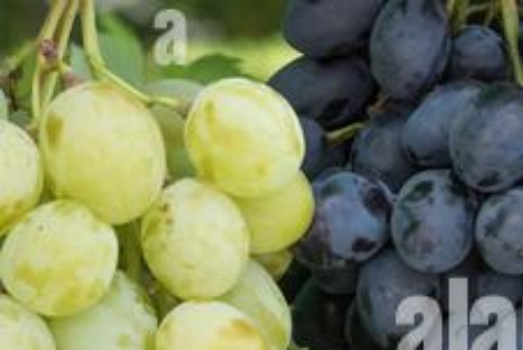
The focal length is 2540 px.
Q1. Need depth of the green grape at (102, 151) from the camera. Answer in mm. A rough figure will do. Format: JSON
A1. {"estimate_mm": 478}

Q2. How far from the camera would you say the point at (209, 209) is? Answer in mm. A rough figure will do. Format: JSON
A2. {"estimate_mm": 493}

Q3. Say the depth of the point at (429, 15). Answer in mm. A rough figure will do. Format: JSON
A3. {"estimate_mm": 527}

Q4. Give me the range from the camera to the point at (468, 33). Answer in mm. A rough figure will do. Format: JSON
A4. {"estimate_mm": 536}

